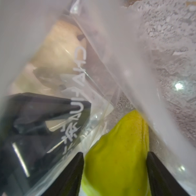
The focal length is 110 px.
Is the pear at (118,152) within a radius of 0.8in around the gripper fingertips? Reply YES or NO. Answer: YES.
